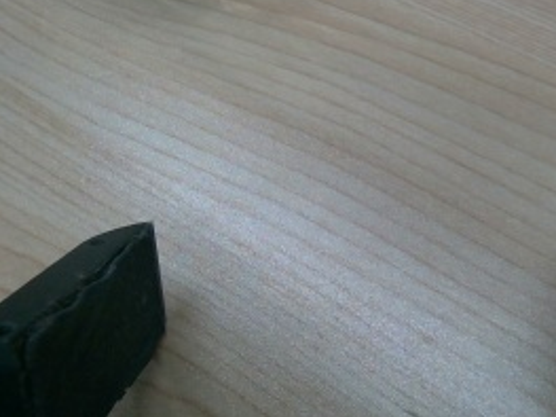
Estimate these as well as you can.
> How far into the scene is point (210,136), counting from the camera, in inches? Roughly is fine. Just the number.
5
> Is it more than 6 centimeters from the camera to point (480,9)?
Yes.
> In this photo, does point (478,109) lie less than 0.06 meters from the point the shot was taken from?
No.
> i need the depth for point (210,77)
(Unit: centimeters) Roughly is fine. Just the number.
13
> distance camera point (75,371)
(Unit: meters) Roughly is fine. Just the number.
0.06
